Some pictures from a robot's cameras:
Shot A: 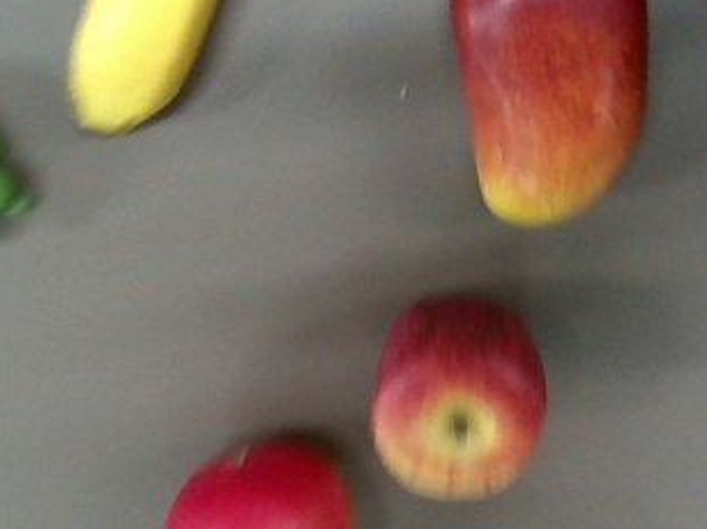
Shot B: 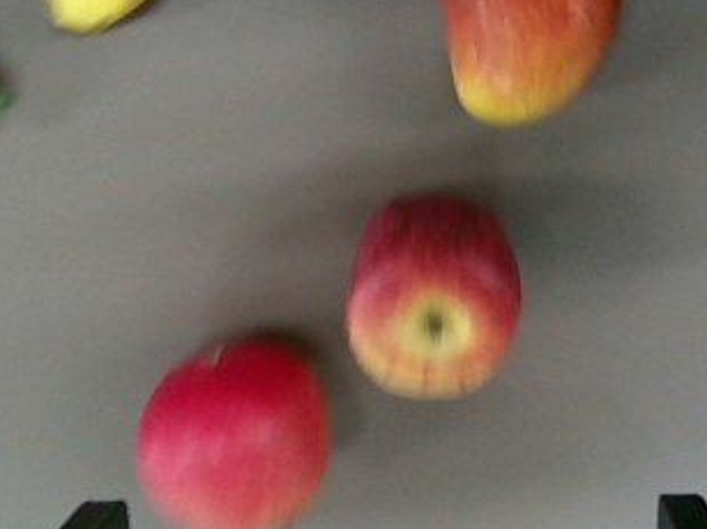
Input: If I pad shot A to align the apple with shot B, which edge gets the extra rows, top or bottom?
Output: Bottom
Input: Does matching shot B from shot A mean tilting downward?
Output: Yes
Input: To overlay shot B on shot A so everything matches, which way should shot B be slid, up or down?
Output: Down
